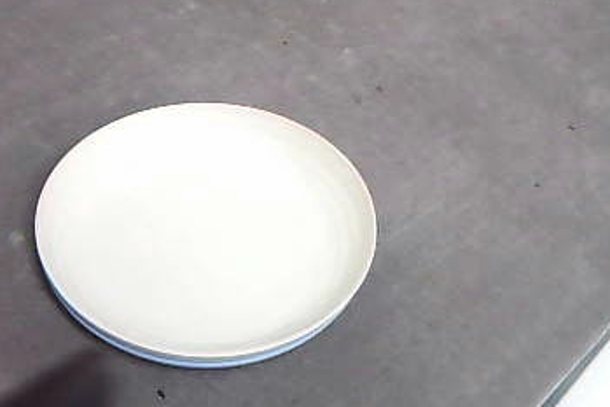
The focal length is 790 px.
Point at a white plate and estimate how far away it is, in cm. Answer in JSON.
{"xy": [207, 229], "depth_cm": 51.4}
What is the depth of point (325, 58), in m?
0.648
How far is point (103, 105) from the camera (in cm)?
56.6
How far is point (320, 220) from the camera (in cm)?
53.3
